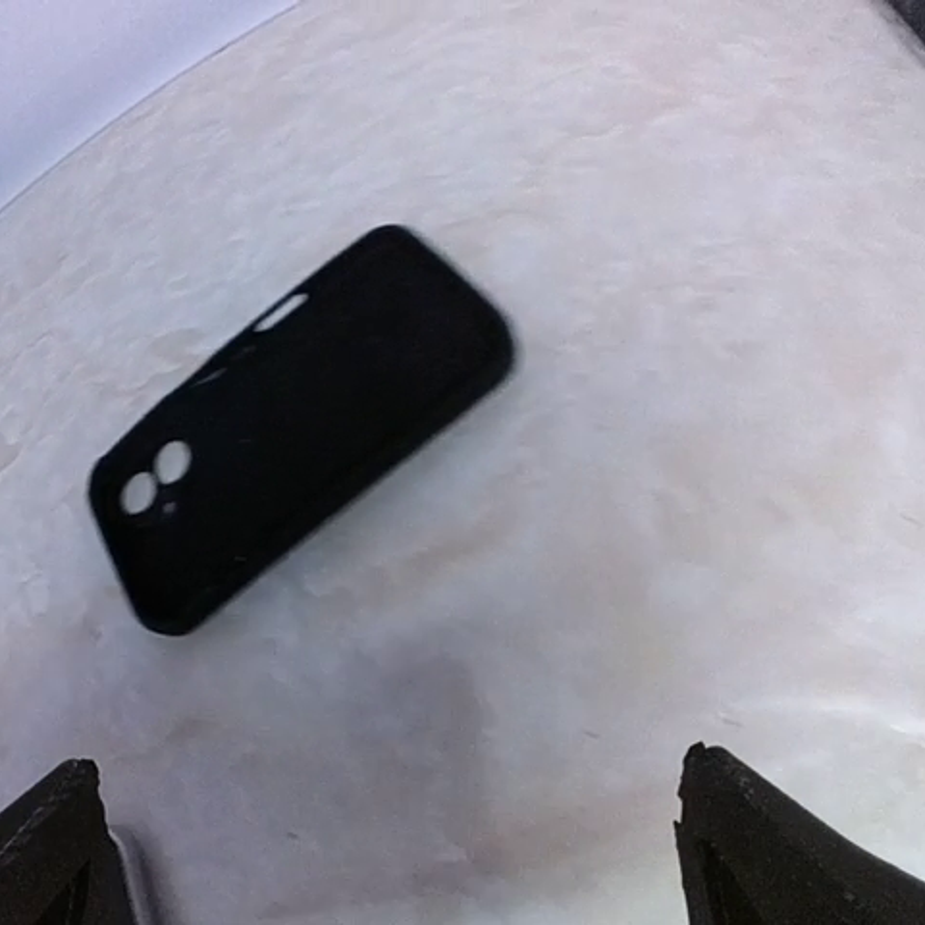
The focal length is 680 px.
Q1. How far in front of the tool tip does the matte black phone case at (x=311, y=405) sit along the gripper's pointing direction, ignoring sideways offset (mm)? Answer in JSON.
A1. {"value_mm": 144}

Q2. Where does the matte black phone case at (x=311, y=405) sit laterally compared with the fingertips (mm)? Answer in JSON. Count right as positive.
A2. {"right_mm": -24}

